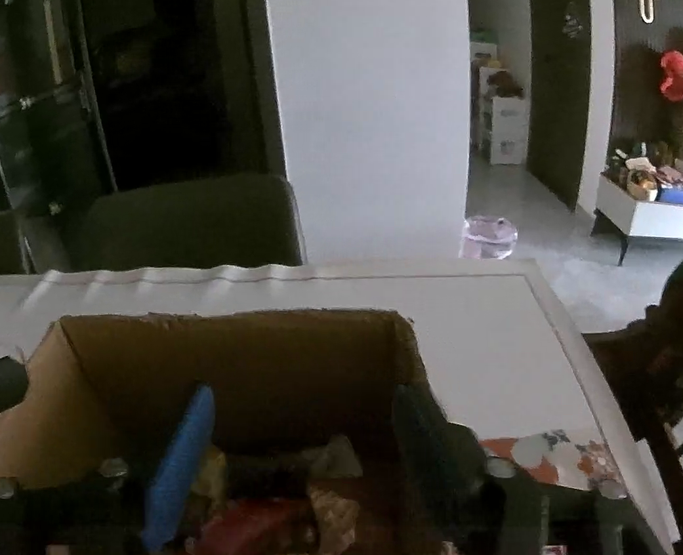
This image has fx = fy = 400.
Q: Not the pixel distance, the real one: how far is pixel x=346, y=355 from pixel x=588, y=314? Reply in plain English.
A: Taking depth into account, pixel x=346, y=355 and pixel x=588, y=314 are 169cm apart.
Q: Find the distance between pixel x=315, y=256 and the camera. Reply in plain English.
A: The camera is separated from pixel x=315, y=256 by 144cm.
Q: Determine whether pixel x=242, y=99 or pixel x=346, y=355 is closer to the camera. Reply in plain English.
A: Of pixel x=242, y=99 and pixel x=346, y=355, nearest the camera position is pixel x=346, y=355.
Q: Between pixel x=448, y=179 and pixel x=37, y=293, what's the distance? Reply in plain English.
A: The actual distance between pixel x=448, y=179 and pixel x=37, y=293 is close to 119cm.
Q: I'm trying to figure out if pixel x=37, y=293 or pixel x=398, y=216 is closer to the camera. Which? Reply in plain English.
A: Between pixel x=37, y=293 and pixel x=398, y=216, the one closer to the camera is pixel x=37, y=293.
